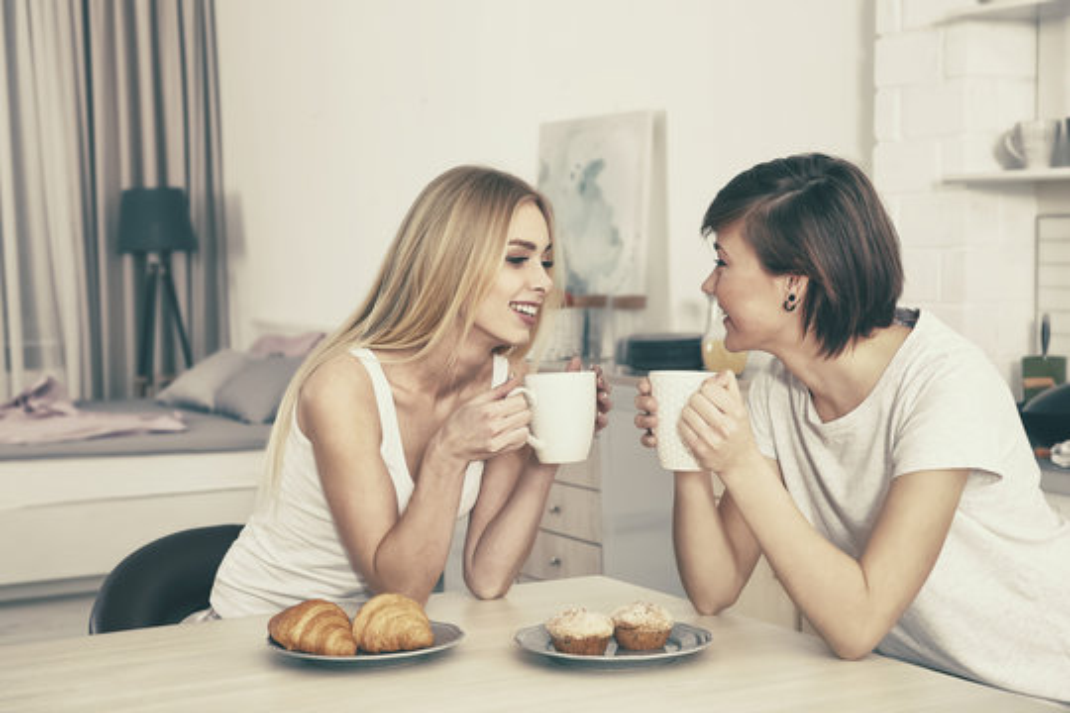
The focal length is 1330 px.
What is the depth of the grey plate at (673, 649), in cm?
118.7
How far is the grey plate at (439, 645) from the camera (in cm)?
115.6
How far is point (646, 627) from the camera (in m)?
1.188
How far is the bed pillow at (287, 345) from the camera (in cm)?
505.5
